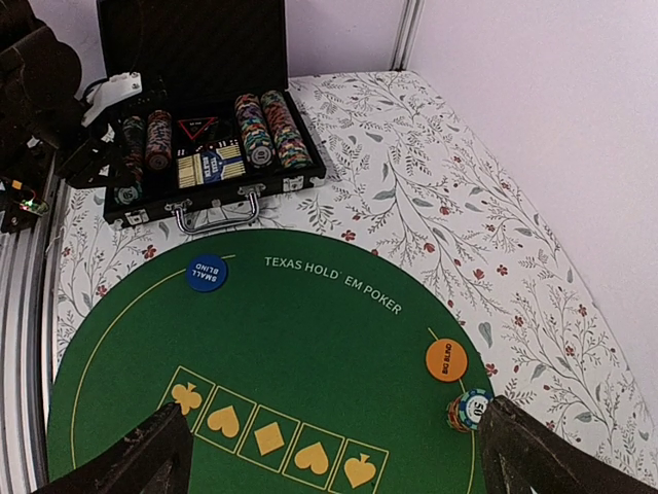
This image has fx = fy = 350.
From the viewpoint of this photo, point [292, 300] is 37.5 cm away.
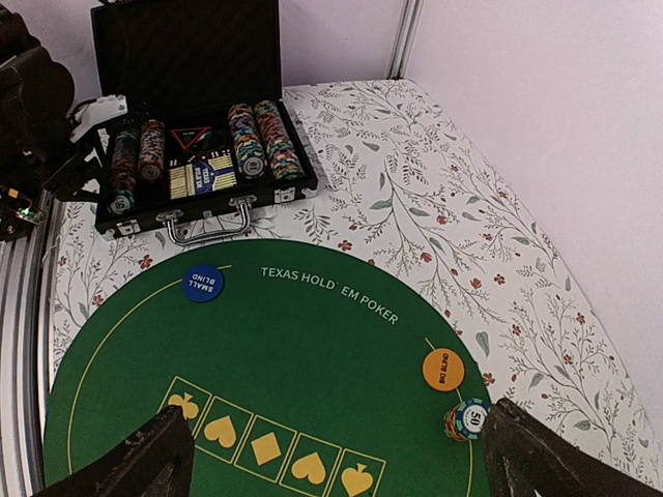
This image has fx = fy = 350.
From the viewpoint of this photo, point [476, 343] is 37.7 cm away.
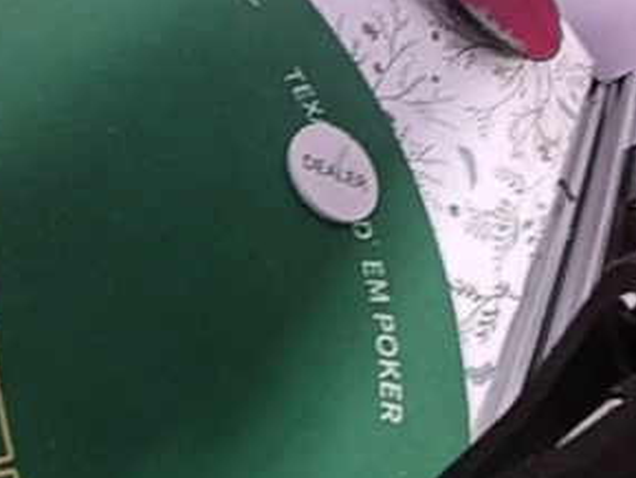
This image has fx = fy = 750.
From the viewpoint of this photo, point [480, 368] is 34.5 cm away.
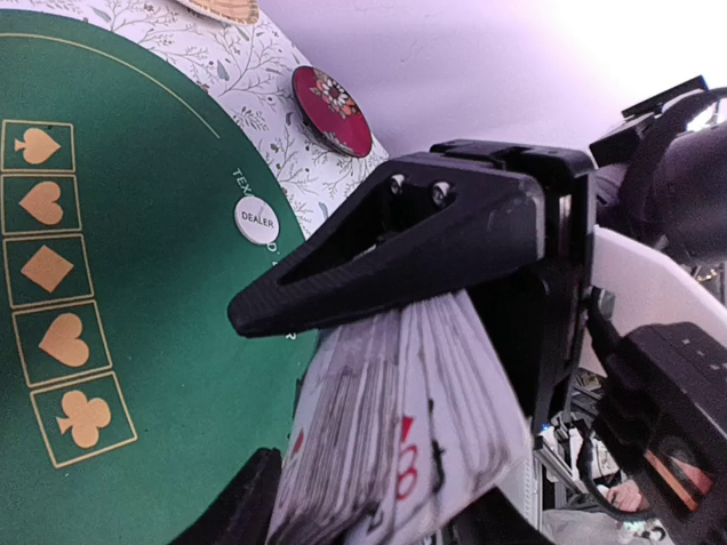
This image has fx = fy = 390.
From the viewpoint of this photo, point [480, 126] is 63.3 cm away.
